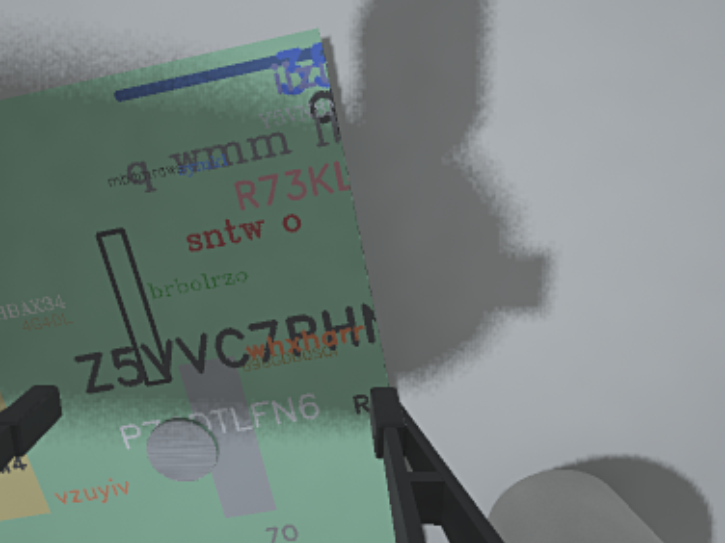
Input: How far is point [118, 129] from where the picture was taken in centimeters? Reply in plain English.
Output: Depth: 13.0 cm.
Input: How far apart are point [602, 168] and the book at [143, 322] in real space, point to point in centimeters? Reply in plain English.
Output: My estimate is 15.5 cm.
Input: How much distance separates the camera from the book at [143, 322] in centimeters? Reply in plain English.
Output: I'd say 14.7 cm.
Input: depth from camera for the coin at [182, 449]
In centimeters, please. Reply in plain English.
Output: About 15.8 cm.
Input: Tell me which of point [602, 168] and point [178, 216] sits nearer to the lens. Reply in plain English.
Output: I'd say point [178, 216].
